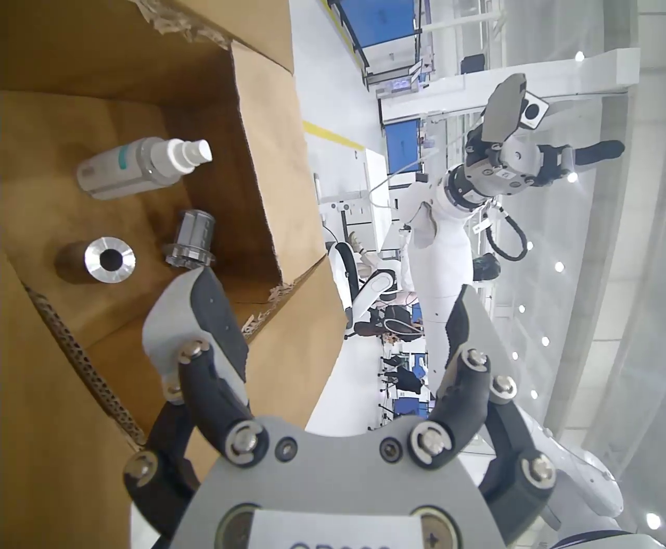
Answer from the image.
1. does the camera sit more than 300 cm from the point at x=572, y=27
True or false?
True
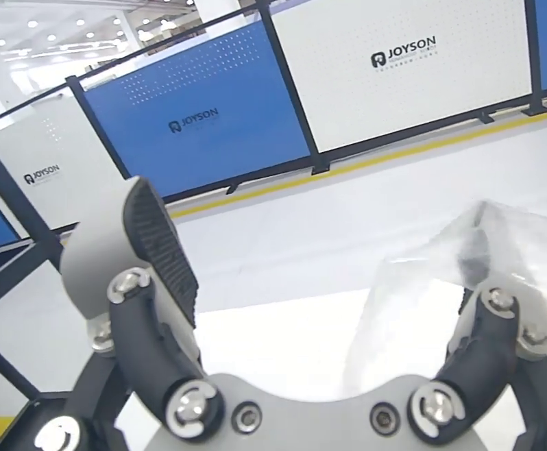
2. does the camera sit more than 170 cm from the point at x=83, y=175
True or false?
True
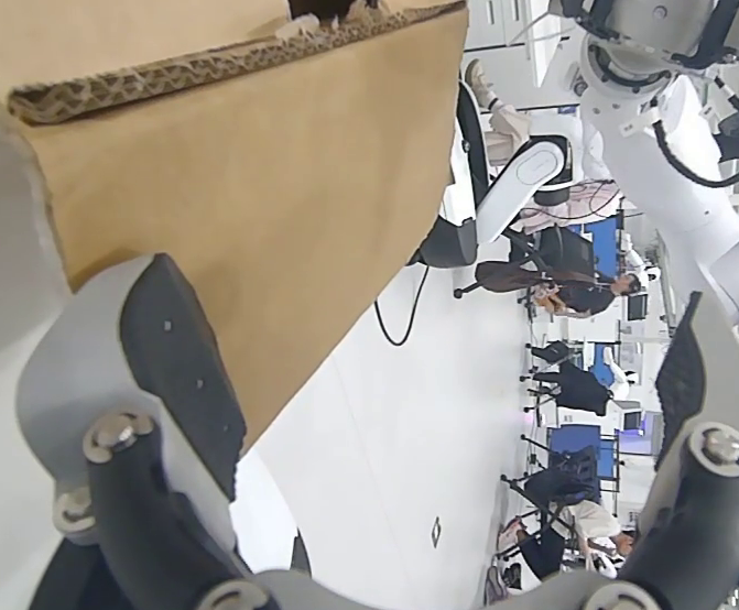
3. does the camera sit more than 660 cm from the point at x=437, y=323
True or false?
False
